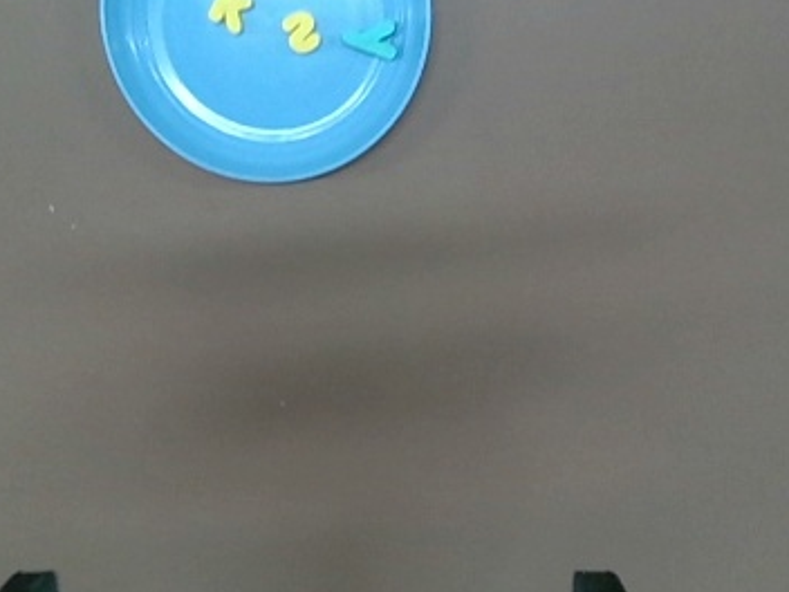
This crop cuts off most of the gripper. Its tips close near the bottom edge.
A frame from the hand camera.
(1) What offset, measured in the gripper's frame, separates the fingertips from the blue plate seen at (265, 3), in mm? No need to be exact.
Solution: 58 to the left; 188 up; 389 forward
